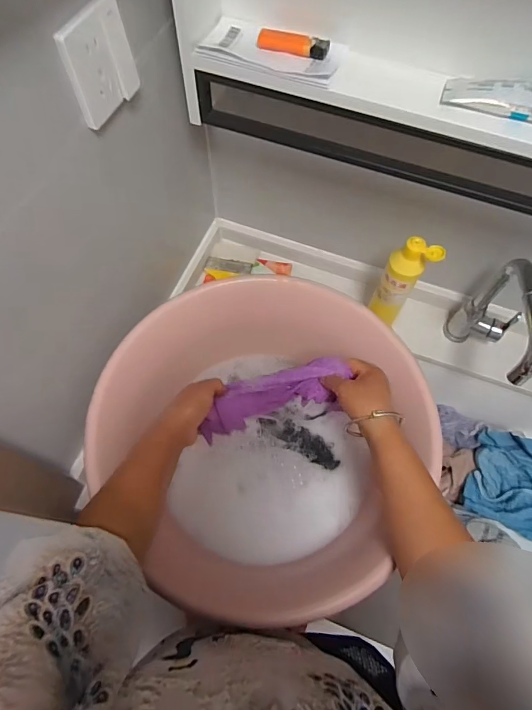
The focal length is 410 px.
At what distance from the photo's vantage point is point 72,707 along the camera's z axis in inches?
10.34

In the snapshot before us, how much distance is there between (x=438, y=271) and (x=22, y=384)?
682 millimetres

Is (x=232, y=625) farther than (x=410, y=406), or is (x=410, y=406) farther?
(x=410, y=406)

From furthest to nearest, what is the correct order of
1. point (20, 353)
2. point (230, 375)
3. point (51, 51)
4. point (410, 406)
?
point (230, 375) > point (410, 406) > point (20, 353) > point (51, 51)

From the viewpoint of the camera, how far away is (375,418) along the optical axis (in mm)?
464

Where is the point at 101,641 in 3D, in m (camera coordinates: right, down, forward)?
(-0.125, 0.216, 0.314)

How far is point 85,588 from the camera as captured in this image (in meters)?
0.337

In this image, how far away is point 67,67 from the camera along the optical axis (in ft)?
1.196

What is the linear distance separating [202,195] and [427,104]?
1.280 feet

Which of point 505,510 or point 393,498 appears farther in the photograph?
point 505,510

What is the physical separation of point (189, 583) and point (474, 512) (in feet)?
1.610

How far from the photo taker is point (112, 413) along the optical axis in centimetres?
53.4

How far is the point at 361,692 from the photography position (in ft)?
0.991

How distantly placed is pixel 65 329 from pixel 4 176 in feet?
0.607

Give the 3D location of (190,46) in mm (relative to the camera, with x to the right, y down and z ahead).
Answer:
(-86, -352, 473)

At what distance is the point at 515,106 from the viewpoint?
0.424 meters

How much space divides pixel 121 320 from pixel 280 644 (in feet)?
1.456

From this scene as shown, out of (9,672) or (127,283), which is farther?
(127,283)

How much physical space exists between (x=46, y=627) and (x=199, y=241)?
0.646 meters

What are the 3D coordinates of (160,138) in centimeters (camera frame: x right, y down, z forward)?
(-13.6, -28.0, 53.6)

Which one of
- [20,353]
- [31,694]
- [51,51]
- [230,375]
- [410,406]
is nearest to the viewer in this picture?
[31,694]

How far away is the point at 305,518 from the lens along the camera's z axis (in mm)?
566

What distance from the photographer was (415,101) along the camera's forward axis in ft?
1.610
